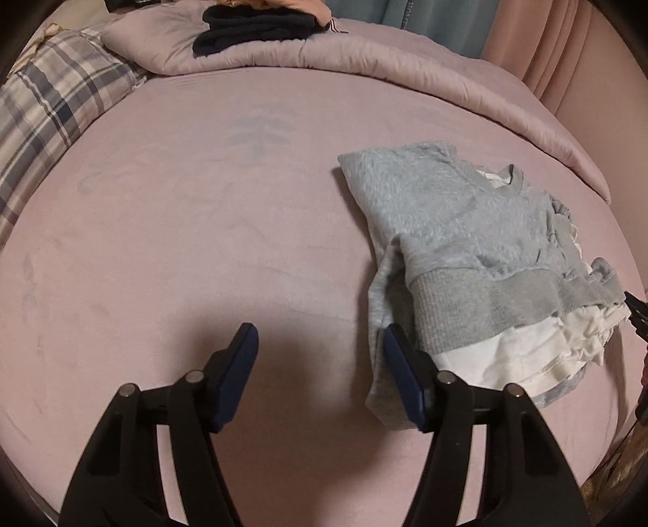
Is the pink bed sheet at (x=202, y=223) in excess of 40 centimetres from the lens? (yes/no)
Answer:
no
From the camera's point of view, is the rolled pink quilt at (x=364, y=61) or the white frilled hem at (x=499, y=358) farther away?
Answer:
The farther one is the rolled pink quilt.
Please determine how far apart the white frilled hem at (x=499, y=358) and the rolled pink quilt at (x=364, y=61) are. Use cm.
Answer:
Estimated: 54.0 centimetres.
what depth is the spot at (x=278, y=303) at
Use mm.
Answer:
Roughly 153 millimetres.
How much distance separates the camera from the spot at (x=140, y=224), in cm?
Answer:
16.9 centimetres.
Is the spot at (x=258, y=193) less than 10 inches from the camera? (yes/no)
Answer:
yes
